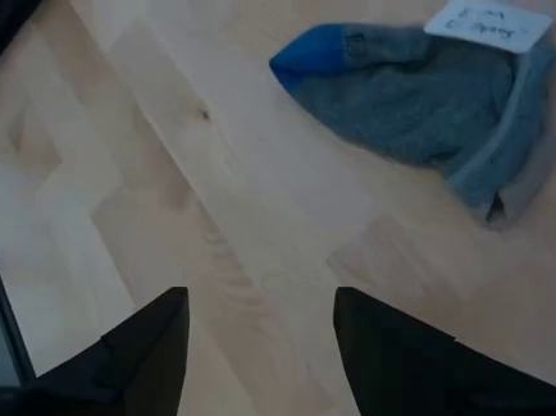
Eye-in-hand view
Q: Along the line the hand is pointing, how far ahead of the fingertips does the sock at pixel (423, 95) lie in inches?
A: 5.3 inches
Q: left or right to line up w/ the sock at pixel (423, 95)?
A: right
Q: how far up or down should you move the gripper, in its own frame, to line up on the sock at pixel (423, 95) in inches?
A: 1.8 inches up
